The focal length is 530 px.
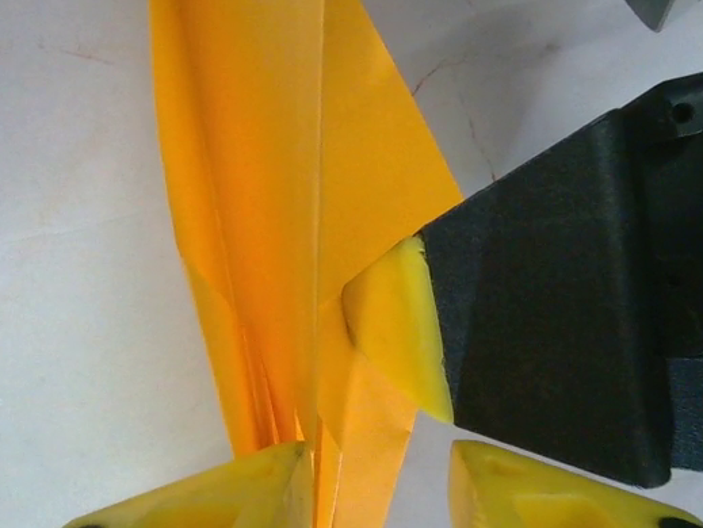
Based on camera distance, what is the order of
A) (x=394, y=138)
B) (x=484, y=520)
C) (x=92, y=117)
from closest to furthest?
(x=484, y=520) < (x=92, y=117) < (x=394, y=138)

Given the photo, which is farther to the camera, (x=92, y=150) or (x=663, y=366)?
(x=92, y=150)

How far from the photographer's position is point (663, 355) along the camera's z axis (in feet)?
0.270

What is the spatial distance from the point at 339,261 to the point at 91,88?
0.067 m

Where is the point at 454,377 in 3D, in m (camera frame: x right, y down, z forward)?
(0.018, 0.020, 0.095)

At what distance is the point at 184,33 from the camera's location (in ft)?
0.395

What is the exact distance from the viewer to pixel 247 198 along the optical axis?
0.407 ft

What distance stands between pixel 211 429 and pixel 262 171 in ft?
0.205

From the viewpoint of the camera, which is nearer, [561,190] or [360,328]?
[561,190]

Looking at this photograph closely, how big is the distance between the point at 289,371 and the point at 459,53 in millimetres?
98

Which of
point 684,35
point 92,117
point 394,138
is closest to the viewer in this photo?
point 92,117

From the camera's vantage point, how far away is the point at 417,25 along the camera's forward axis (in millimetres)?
143

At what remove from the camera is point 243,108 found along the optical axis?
123 mm

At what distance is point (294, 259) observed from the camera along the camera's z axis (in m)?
0.127

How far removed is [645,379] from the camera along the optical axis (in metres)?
0.079

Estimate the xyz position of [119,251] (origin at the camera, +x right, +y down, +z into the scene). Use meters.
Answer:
(-0.051, -0.003, 0.119)

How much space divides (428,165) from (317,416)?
0.071 metres

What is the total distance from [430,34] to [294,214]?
6.4 centimetres

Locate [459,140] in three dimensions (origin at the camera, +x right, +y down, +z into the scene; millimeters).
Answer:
(31, -35, 150)

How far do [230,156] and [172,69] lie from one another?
0.074 feet

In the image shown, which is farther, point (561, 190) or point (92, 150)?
point (92, 150)

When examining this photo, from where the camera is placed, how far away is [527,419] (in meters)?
0.089

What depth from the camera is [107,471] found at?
4.72 inches
